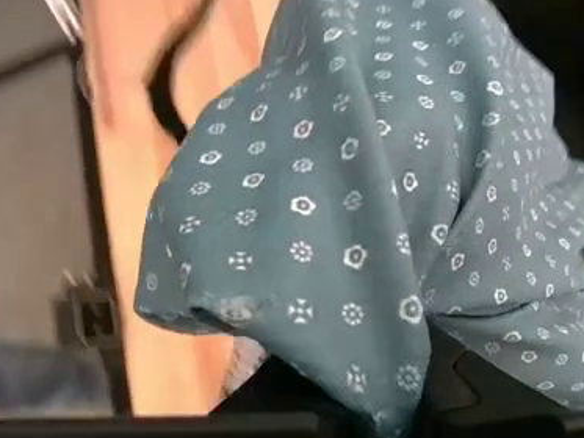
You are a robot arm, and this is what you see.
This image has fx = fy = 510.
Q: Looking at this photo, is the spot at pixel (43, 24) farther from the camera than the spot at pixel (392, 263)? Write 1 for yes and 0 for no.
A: 1
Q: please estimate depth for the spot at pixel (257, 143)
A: 9.6 centimetres
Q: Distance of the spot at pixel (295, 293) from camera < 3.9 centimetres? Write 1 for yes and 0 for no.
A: 0
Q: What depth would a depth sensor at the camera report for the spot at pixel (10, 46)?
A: 59.9 centimetres
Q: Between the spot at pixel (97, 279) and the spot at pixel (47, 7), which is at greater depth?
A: The spot at pixel (47, 7)
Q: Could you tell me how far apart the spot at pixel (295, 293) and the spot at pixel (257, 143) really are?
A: 3.2 centimetres
